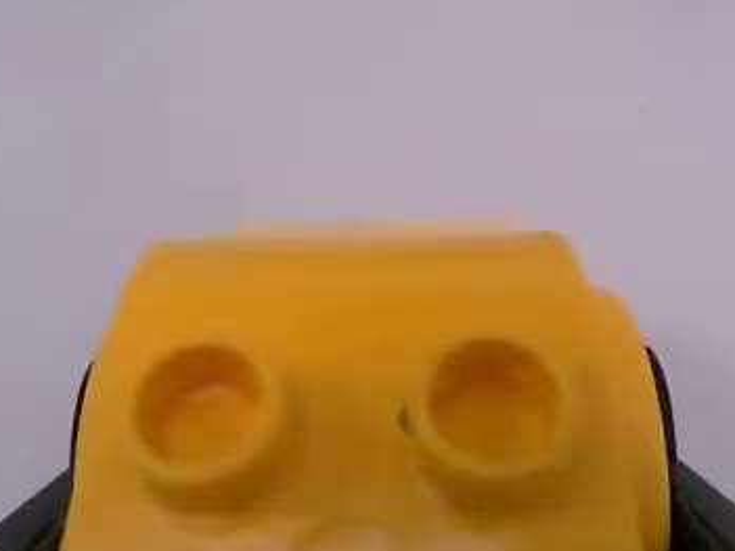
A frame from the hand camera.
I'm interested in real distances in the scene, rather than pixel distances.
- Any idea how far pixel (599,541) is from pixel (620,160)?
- about 8.2 cm
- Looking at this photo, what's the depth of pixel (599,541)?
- about 6.7 cm
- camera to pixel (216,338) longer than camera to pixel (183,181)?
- no
